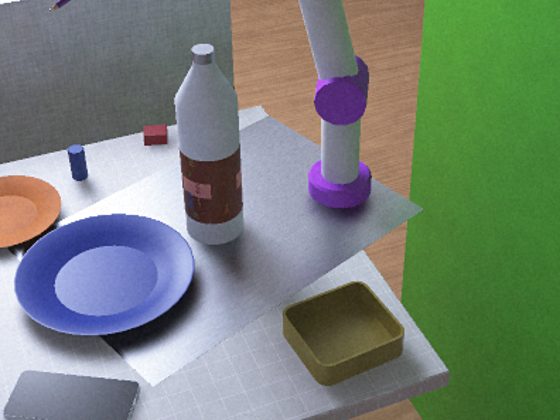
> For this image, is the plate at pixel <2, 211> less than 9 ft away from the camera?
yep
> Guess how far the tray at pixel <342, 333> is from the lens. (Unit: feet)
4.4
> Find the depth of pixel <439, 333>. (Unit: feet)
6.9
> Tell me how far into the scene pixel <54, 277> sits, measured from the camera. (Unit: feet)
4.7
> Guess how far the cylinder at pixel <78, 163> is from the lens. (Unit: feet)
5.2
